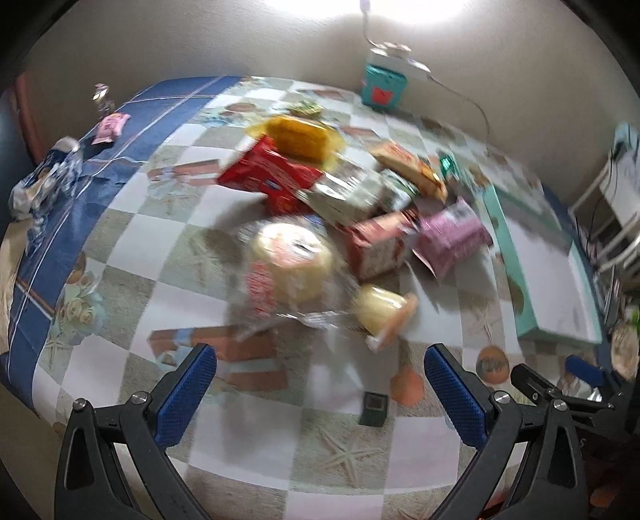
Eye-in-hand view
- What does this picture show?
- A gripper's two blue-padded fingers reach toward a table with a checked, seashell-patterned cover, where a pile of colourful packaged snacks sits in the middle.
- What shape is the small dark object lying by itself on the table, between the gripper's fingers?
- It is roughly square.
- From the camera's point of view, is the point at (x=429, y=429) or the point at (x=224, y=113) farther away? Format: JSON
- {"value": "point at (x=224, y=113)"}
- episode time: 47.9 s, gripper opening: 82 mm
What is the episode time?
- The episode time is 47.9 s.
- How much distance separates the camera from the table seen at (x=256, y=436)? (in inches) Roughly is fine. Format: JSON
- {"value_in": 5}
